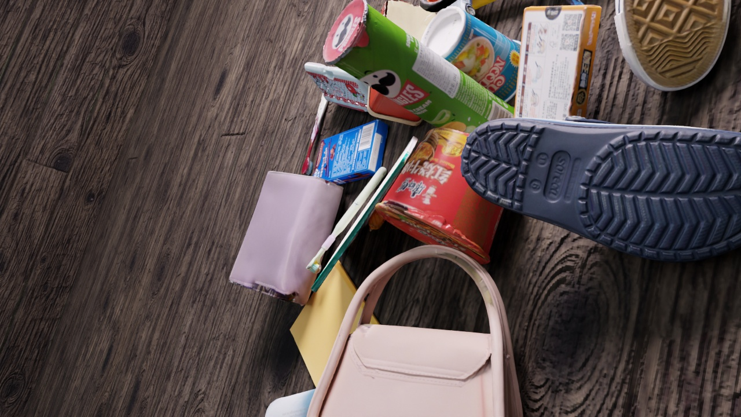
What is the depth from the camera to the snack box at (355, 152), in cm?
86.7
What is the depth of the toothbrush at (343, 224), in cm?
79.0
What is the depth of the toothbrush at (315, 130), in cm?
99.0
